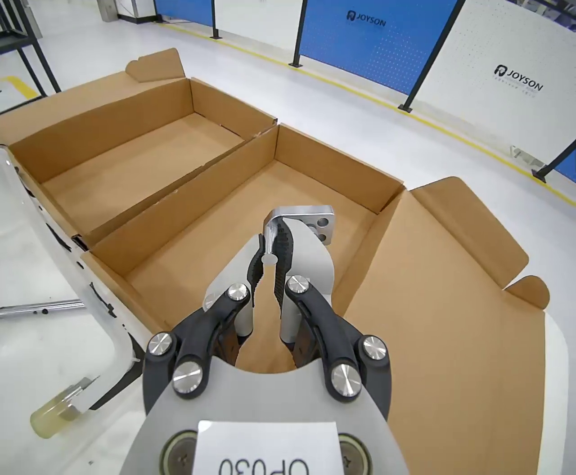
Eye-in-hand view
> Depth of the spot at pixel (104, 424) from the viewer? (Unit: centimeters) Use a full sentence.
The spot at pixel (104, 424) sits 17.2 centimeters from the camera.
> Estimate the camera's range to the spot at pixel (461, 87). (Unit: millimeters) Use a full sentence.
The spot at pixel (461, 87) is at a depth of 1543 millimeters.
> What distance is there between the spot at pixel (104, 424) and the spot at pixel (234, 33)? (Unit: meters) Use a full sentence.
The spot at pixel (104, 424) and the spot at pixel (234, 33) sit about 3.479 meters from each other.
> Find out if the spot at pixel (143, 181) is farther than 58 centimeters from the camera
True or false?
False.
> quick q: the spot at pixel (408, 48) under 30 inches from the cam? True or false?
False.
